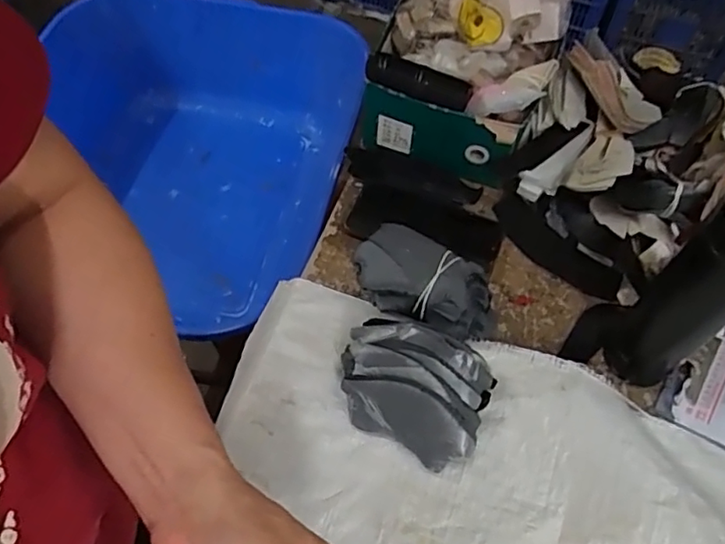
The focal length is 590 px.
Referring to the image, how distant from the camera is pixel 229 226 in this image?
94.8cm

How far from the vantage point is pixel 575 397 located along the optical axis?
509 mm

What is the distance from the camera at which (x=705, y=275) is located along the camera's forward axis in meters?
0.43

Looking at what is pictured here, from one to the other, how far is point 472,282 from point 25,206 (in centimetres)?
36.5

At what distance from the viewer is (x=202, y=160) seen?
1041 mm

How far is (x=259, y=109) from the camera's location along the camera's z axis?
3.499 feet

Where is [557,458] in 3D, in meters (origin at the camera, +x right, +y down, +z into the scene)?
(0.170, 0.163, 0.500)

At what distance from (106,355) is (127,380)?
0.02m

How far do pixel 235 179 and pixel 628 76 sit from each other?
0.61 metres

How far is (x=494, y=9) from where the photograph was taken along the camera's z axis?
63.3cm

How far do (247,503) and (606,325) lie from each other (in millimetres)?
431

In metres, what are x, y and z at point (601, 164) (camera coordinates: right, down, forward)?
(0.265, -0.120, 0.642)

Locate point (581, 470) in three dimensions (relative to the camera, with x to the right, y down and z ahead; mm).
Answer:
(187, 170, 490)

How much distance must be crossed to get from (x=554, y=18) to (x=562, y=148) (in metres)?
0.15

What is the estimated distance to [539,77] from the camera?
0.64 meters

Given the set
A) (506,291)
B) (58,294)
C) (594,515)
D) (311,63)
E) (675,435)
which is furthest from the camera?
(311,63)

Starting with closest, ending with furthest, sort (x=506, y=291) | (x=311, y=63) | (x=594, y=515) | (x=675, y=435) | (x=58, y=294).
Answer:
(x=58, y=294), (x=594, y=515), (x=675, y=435), (x=506, y=291), (x=311, y=63)

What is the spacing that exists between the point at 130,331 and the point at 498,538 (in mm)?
337

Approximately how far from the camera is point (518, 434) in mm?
510

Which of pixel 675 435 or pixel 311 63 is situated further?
pixel 311 63

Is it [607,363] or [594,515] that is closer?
[594,515]

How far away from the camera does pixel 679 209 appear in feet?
1.94
